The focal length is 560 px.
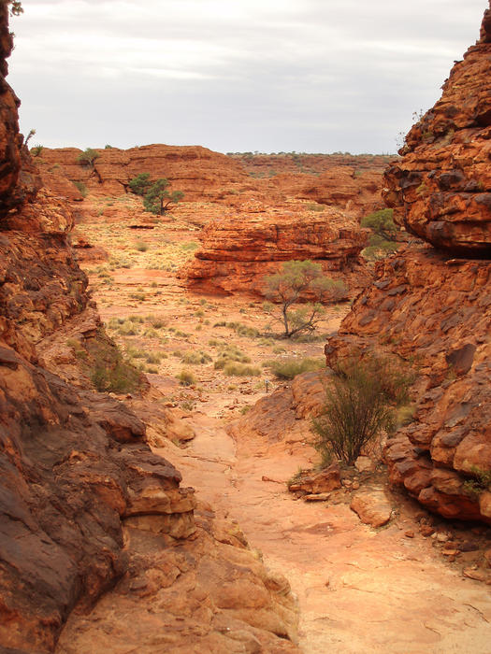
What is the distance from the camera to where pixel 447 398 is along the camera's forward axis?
287 inches

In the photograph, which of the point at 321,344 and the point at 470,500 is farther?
the point at 321,344

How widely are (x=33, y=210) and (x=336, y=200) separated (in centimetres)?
4452

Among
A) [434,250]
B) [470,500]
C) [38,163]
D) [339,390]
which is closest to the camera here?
[470,500]

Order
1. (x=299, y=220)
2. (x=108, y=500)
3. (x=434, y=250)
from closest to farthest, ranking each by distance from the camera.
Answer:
1. (x=108, y=500)
2. (x=434, y=250)
3. (x=299, y=220)

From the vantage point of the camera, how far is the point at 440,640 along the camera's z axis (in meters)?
4.34

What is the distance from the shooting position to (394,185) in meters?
12.3

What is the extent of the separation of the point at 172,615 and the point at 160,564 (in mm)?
498

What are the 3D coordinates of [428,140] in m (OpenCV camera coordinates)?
(3.87, -3.93, 11.79)

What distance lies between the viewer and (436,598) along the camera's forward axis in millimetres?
5066

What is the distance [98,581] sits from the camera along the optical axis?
339 centimetres

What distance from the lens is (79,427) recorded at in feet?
15.7

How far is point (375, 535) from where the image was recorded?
669 centimetres

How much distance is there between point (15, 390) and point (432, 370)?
24.4 ft

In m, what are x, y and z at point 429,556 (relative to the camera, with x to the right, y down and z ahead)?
(1.98, 2.46, 6.00)

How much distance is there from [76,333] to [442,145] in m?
8.43

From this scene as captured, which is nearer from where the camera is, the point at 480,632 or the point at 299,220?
the point at 480,632

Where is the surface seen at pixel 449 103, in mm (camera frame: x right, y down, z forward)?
(4174, -4586, 11445)

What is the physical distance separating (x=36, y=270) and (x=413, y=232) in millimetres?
7884

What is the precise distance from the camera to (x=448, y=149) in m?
10.6

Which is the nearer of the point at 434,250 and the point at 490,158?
the point at 490,158

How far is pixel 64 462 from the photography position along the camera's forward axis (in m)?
4.12

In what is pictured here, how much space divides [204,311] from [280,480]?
773 inches
